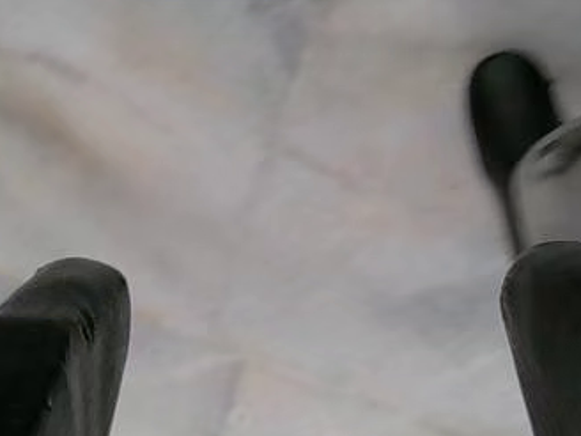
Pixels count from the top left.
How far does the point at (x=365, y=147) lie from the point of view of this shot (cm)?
I'd say 59.8 cm.
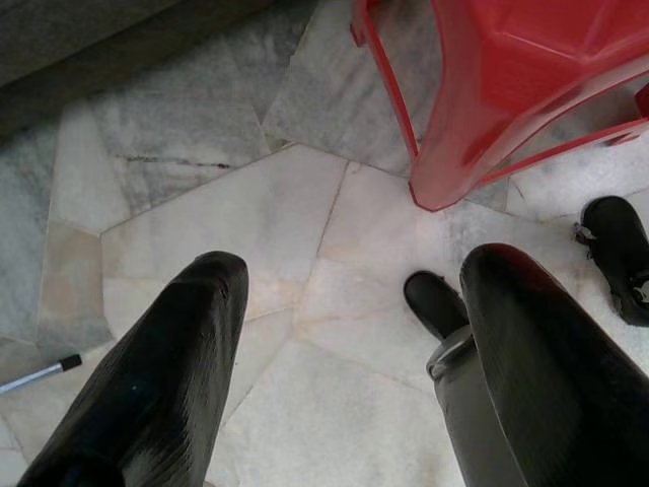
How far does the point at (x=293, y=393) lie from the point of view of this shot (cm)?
I'd say 67.9 cm.
